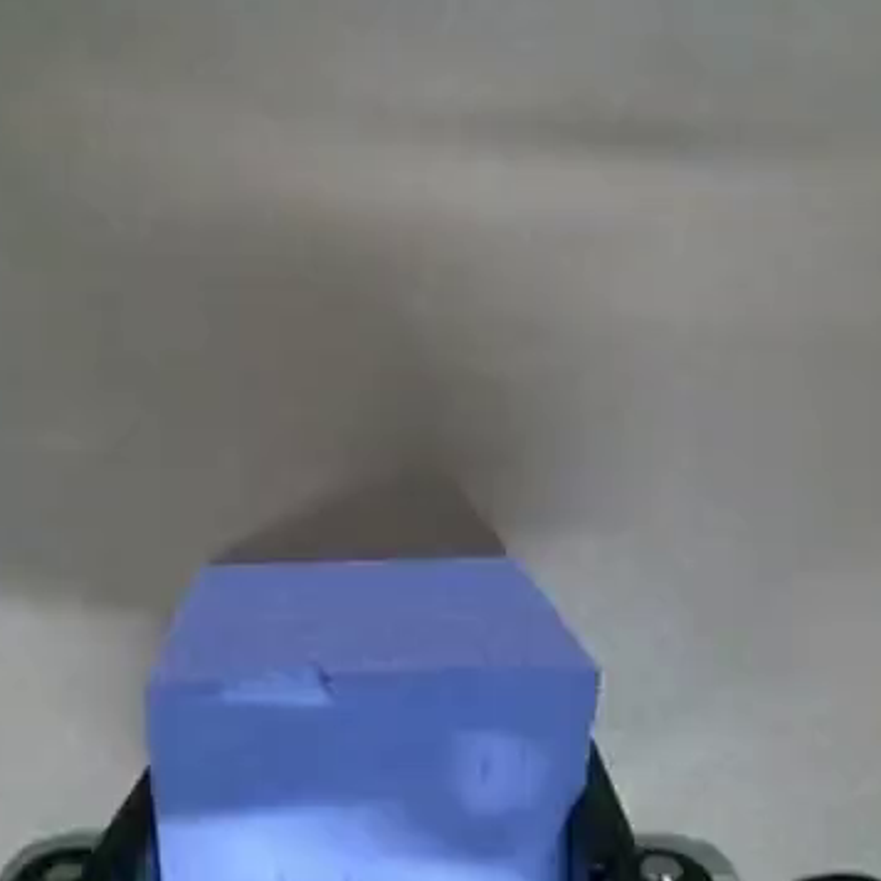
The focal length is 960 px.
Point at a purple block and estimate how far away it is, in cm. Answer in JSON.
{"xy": [373, 724], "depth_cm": 12.2}
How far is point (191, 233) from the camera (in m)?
0.172
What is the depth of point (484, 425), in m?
0.183
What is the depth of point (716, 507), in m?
0.191
